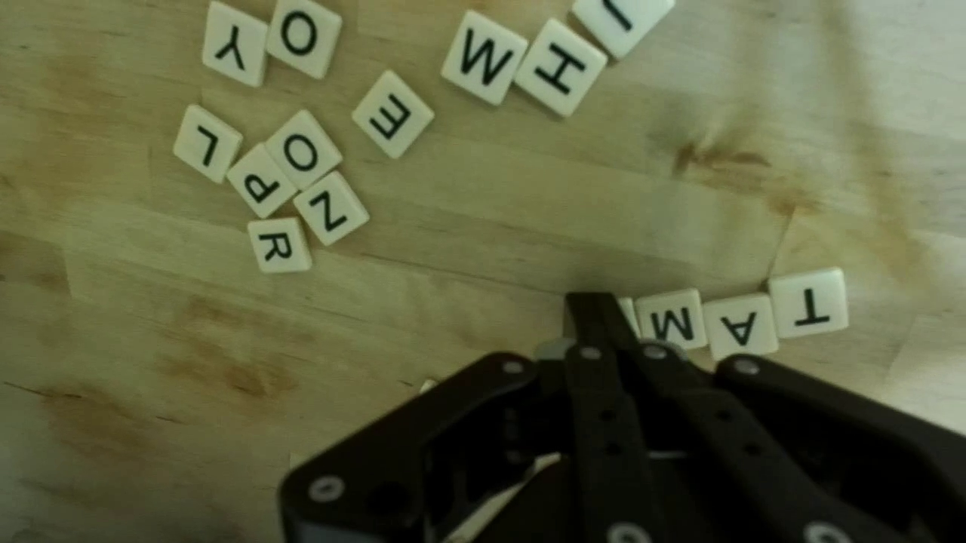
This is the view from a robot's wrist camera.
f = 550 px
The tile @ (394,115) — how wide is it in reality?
About 0.7 in

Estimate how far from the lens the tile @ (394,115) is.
About 6.4 in

